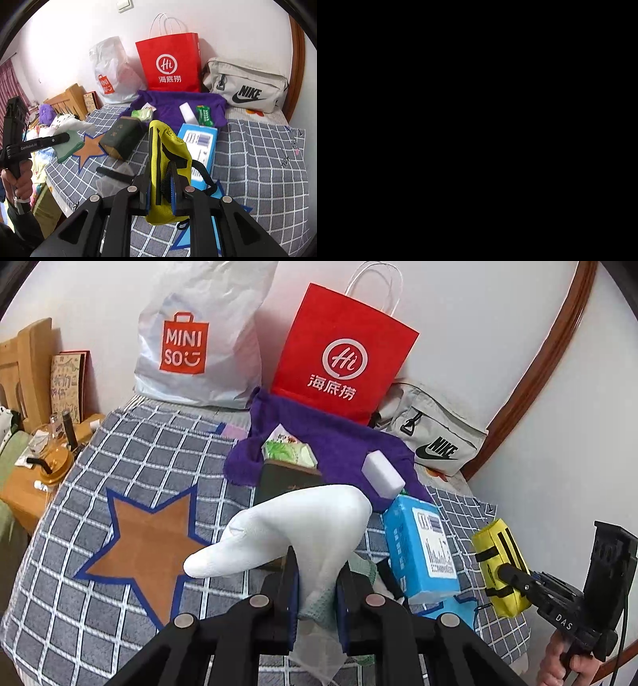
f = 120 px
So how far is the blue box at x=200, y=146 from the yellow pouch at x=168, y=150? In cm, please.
13
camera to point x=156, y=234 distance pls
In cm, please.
18
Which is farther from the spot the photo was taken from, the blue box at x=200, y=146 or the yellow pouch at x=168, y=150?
blue box
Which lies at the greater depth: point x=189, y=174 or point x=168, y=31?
point x=168, y=31
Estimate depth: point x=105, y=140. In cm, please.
31
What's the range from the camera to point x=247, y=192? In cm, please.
18
